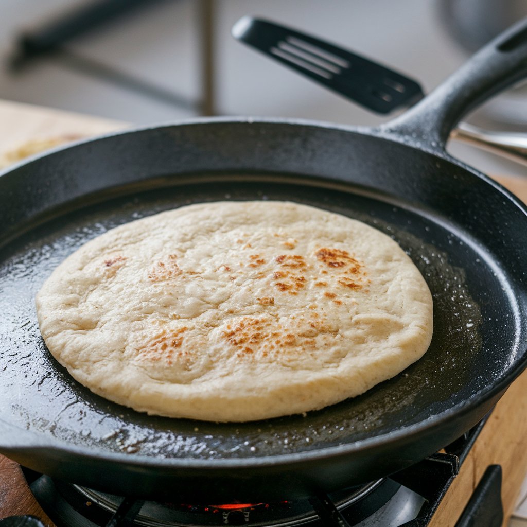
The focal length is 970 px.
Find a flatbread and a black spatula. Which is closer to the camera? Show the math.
Flatbread: pixel (235, 312), depth ≈ 46.0 cm
Black spatula: pixel (330, 65), depth ≈ 62.3 cm
Depths: 46.0 < 62.3
Answer: flatbread
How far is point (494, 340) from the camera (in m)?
0.465
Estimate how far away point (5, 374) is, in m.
0.442
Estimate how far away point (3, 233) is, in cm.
53.3
